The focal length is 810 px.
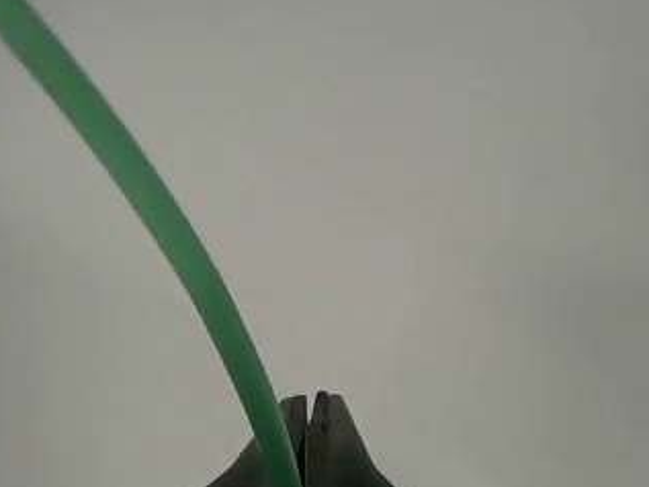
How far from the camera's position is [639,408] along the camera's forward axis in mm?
211

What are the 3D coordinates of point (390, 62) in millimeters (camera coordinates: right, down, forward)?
(24, -66, 302)

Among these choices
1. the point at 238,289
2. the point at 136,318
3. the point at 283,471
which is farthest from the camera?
the point at 136,318

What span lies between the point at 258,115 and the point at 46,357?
14.2cm

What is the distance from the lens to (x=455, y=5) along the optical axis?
11.56 inches

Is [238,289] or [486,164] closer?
[486,164]

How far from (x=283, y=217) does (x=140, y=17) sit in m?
0.156

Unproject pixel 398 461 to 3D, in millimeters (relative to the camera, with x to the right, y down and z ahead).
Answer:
(23, 67, 245)

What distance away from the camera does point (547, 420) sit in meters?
0.224

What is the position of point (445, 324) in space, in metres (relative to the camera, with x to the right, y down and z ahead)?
(0.038, 0.026, 0.252)

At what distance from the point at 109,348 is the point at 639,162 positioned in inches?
8.56

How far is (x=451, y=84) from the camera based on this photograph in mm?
282

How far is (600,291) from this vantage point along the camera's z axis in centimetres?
22.8

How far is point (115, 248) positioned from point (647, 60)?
225 millimetres

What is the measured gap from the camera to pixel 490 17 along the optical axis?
0.929ft

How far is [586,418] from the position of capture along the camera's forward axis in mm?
218

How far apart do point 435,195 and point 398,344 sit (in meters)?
0.051

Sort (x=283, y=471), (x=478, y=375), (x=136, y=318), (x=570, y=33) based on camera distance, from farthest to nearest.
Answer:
1. (x=136, y=318)
2. (x=570, y=33)
3. (x=478, y=375)
4. (x=283, y=471)

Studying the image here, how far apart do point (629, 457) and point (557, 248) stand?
6.4 centimetres

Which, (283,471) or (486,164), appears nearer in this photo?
(283,471)

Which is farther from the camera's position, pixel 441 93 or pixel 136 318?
pixel 136 318

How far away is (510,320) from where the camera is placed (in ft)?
0.790

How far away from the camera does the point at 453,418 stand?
0.788 feet
